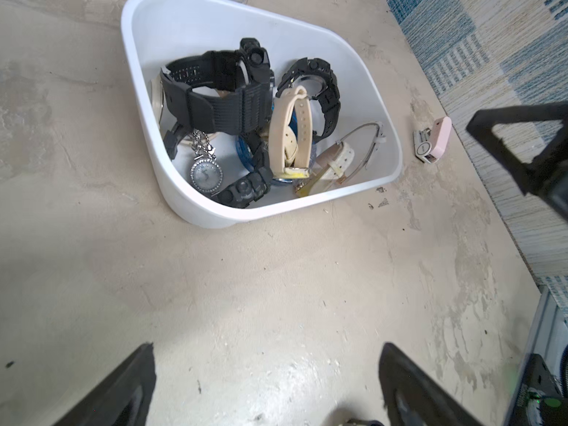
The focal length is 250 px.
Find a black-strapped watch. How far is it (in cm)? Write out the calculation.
Location: (235, 114)
Opposite edges: (169, 109), (274, 76)
Size in pixels = √((274 - 169)² + (109 - 76)²) = 110 px
Actual size ≈ 7.2 cm
Distance = focal length · actual size / size in pixels = 250 · 7.2 / 110 = 16.4 cm
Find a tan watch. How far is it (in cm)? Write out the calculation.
Location: (289, 147)
Opposite edges: (290, 88), (290, 178)
Size in pixels = 178 - 88 = 90 px
Actual size ≈ 6.5 cm
Distance = focal length · actual size / size in pixels = 250 · 6.5 / 90 = 18.1 cm
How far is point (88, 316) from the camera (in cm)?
14.5
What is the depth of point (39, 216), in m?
0.148
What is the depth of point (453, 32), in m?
0.517
